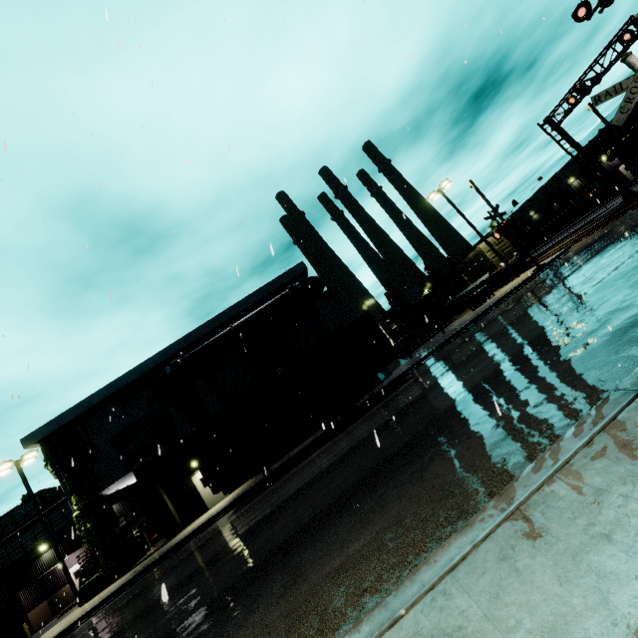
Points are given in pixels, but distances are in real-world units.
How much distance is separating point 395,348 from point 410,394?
1854 centimetres

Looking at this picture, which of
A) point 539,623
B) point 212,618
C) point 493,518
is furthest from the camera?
point 212,618

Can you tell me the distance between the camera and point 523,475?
306 centimetres

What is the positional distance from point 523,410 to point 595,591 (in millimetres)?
3600

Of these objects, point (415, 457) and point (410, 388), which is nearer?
point (415, 457)

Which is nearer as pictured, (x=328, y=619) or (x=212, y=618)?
(x=328, y=619)

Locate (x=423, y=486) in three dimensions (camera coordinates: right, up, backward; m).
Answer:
(1.60, -2.58, -4.89)

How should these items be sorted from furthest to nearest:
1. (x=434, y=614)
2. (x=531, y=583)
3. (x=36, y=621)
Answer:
1. (x=36, y=621)
2. (x=434, y=614)
3. (x=531, y=583)

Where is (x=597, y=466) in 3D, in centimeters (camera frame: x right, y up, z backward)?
(227, -120, -260)

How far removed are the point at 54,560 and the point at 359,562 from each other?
122 ft

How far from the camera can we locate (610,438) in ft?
9.13

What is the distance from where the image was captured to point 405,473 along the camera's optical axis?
19.1ft

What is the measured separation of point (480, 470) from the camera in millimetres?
4250

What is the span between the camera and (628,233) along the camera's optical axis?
41.7 ft

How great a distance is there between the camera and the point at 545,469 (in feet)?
9.63

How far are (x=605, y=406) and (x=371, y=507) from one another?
12.5ft

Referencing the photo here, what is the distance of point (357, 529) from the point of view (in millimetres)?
5051

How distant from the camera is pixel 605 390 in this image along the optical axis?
4.01 m

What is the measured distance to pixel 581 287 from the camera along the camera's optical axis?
384 inches

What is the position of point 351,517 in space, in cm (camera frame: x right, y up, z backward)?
(57, -350, -562)

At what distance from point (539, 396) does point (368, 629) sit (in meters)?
4.16

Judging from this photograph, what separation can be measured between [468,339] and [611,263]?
21.2ft
